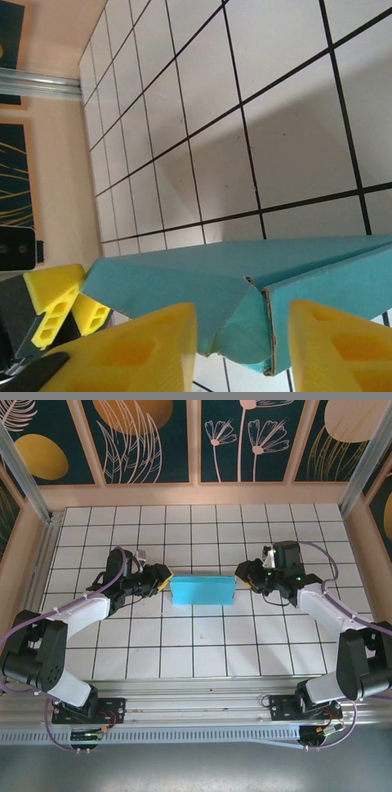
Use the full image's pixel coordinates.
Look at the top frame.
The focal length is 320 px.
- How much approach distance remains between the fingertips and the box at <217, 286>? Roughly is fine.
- About 0.02 m along the axis.
